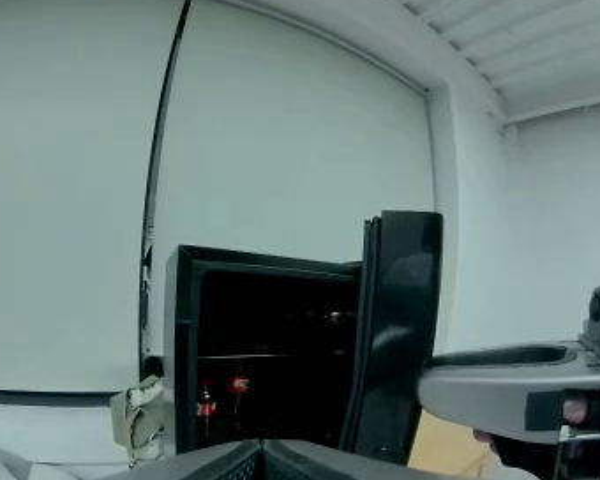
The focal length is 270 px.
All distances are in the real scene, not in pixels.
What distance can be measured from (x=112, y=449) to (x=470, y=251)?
7.375 ft

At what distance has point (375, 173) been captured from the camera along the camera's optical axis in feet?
5.22

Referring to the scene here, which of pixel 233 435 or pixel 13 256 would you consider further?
pixel 13 256

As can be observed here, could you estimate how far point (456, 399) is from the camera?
0.368 feet

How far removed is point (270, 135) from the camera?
130.5 cm

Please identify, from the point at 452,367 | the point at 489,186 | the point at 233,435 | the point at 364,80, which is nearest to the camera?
the point at 452,367

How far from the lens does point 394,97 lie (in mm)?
1800

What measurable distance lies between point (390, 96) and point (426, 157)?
472 mm

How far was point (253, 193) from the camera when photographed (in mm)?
1227

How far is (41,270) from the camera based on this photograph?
73.9cm

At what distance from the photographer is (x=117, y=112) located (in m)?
0.95

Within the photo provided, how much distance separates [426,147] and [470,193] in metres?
0.43

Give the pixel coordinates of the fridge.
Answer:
(260, 350)

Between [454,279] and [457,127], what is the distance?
42.52 inches

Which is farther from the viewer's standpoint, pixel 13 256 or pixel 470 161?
pixel 470 161

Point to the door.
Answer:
[399,330]

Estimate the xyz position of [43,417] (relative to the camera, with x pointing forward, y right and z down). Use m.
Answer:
(0.618, -1.054, 0.669)

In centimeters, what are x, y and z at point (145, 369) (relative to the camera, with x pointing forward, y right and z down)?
(90.3, -64.8, 52.4)

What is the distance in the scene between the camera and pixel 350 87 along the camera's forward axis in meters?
1.61
